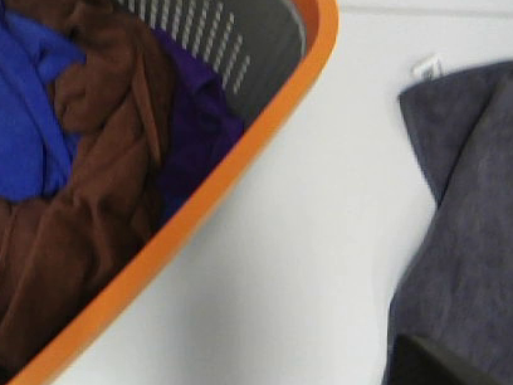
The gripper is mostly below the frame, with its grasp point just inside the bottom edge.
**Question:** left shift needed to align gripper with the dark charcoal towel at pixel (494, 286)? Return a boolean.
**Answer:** false

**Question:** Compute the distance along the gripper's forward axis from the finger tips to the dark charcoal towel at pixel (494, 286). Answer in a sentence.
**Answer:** Moving straight along its axis, the tool tip reaches the level of the dark charcoal towel at pixel (494, 286) after 30.9cm.

